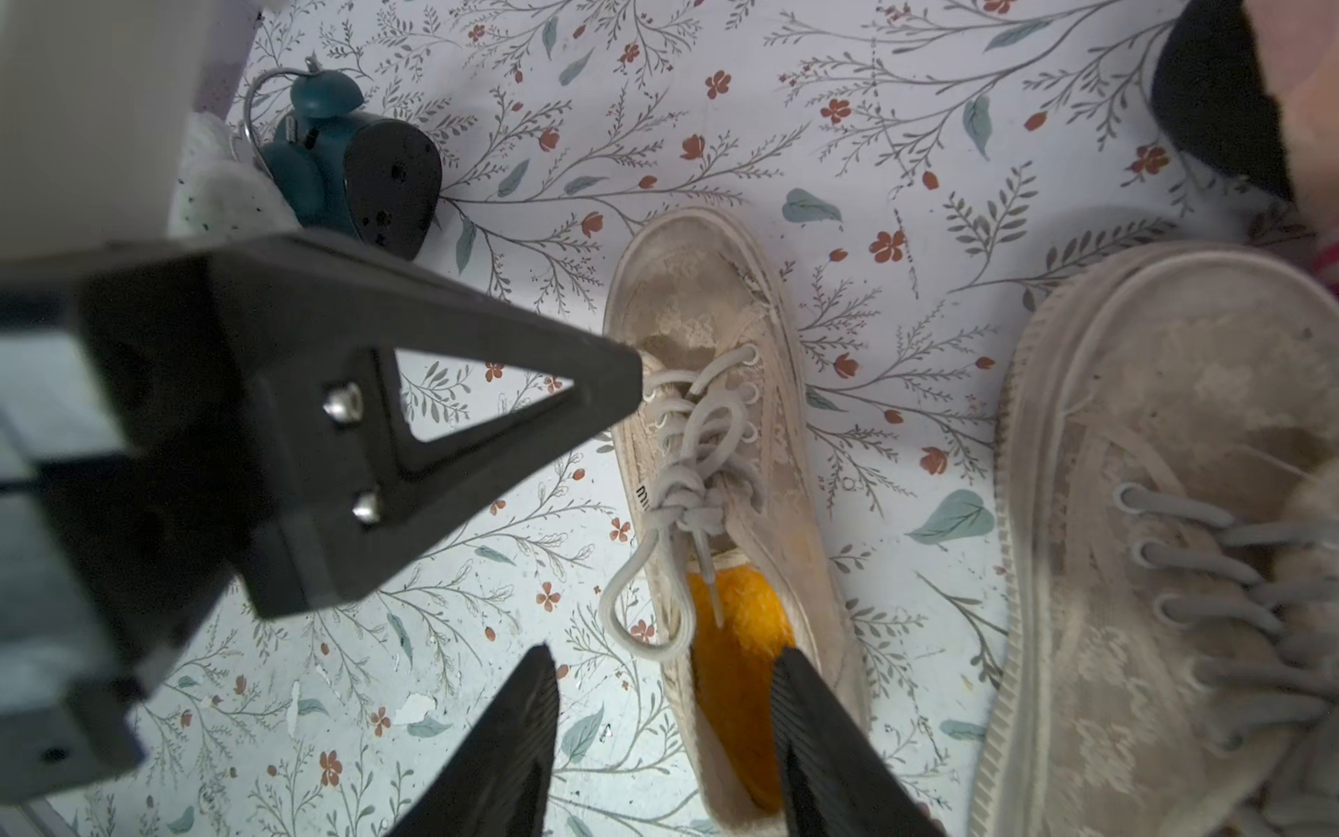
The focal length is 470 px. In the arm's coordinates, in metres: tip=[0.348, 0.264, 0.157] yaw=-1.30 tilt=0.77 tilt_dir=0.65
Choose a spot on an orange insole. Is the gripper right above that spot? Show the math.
Orange insole: at (731, 637)
Where the gripper would land: (742, 615)
Gap right in the image: about -0.004 m
Gap up in the image: about -0.007 m
Image right, in the arm's axes = (cos(yaw), sin(yaw)) = (cos(-1.30), sin(-1.30)) = (0.267, -0.964)
Image up, in the arm's axes = (-sin(yaw), cos(yaw)) = (0.964, 0.267)
Move = gap right * image right + gap up * image up = -0.004 * (0.267, -0.964) + (-0.007) * (0.964, 0.267) = (-0.008, 0.002) m
Target = tip + move = (0.348, 0.264) + (-0.008, 0.002) = (0.340, 0.266) m
Length of the move = sqrt((-0.008)^2 + 0.002^2) = 0.008 m
Lined up (within 0.02 m)? 0.008 < 0.02, so yes
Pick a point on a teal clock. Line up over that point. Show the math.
Teal clock: at (318, 166)
Where the gripper would land: (742, 615)
Gap right in the image: about -0.233 m
Gap up in the image: about 0.216 m
Image right, in the arm's axes = (cos(yaw), sin(yaw)) = (cos(-1.30), sin(-1.30)) = (0.267, -0.964)
Image up, in the arm's axes = (-sin(yaw), cos(yaw)) = (0.964, 0.267)
Move = gap right * image right + gap up * image up = -0.233 * (0.267, -0.964) + 0.216 * (0.964, 0.267) = (0.146, 0.282) m
Target = tip + move = (0.348, 0.264) + (0.146, 0.282) = (0.494, 0.546) m
Length of the move = sqrt(0.146^2 + 0.282^2) = 0.318 m
Already lined up (within 0.02 m)? 0.318 >= 0.02, so no
